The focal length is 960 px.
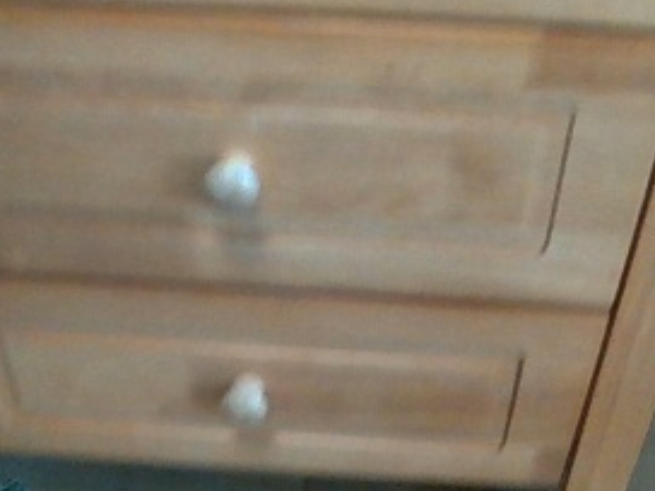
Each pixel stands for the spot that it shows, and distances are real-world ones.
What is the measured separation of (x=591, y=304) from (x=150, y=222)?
0.724ft

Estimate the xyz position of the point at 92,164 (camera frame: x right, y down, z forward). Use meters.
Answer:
(-0.108, -0.037, 0.443)

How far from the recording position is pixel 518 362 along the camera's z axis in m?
0.51

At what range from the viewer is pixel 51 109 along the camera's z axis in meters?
0.42

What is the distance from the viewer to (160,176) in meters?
0.44

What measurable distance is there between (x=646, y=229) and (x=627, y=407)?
0.423ft

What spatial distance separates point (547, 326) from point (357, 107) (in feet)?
0.53

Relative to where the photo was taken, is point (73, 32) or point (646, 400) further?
point (646, 400)

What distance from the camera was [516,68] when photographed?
0.40 metres

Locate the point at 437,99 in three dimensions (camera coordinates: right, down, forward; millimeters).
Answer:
(46, -61, 410)

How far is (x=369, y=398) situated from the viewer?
535mm

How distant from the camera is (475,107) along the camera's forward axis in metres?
0.41

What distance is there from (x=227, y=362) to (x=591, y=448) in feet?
0.71

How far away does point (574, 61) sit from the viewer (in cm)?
39.5

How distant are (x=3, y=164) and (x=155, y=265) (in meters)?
0.09

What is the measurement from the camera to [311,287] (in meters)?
0.48

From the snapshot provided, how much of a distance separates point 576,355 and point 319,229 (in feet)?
0.51

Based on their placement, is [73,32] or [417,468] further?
[417,468]

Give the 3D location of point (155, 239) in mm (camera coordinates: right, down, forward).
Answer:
(-84, -3, 469)

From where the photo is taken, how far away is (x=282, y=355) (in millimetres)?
515

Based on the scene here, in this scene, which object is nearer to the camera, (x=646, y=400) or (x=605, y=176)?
(x=605, y=176)
